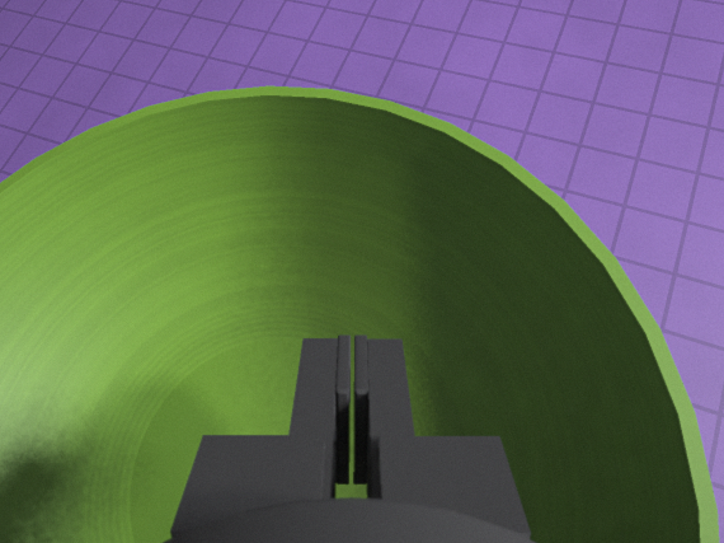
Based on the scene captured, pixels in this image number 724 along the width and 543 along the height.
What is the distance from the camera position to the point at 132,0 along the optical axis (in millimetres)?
243

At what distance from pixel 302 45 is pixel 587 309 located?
155 mm

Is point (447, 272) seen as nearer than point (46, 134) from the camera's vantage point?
Yes

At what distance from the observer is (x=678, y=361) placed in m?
0.155

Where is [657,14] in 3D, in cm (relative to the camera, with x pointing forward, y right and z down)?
(20.3, 10.7, -9.3)

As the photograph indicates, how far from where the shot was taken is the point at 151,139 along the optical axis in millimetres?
152

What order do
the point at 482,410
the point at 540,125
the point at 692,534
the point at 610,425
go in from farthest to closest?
1. the point at 540,125
2. the point at 482,410
3. the point at 610,425
4. the point at 692,534

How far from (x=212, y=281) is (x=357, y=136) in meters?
0.064

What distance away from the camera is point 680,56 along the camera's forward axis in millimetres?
195

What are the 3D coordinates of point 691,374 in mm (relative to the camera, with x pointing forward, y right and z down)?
(154, 90, 28)

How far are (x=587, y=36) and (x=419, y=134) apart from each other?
0.352ft

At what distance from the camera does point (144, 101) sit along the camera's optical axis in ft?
0.718

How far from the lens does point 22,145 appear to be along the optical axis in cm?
21.8

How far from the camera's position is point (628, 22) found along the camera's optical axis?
0.204m

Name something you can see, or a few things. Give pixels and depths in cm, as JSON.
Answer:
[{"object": "bowl", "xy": [264, 249], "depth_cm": 16.9}]

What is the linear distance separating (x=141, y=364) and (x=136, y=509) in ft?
0.134

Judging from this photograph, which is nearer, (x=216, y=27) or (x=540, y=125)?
(x=540, y=125)

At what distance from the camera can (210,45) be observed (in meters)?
0.226
